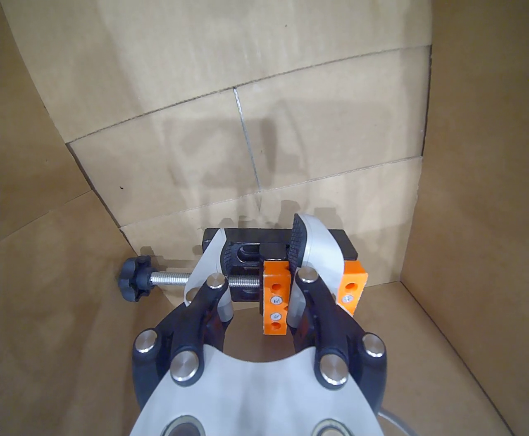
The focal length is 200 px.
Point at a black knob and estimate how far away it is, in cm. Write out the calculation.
Location: (134, 285)
Edge pixels: (132, 301), (140, 256)
Span in pixels = sqrt((140 - 132)^2 + (301 - 256)^2) = 46 px
Physical span: about 3.3 cm
Depth = focal length * physical span / span in pixels = 200 * 3.3 / 46 = 14.3 cm
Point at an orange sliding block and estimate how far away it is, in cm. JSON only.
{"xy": [276, 274], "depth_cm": 10.3}
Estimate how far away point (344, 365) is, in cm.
5.7
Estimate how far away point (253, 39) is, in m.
0.098
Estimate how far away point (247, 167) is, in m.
0.133
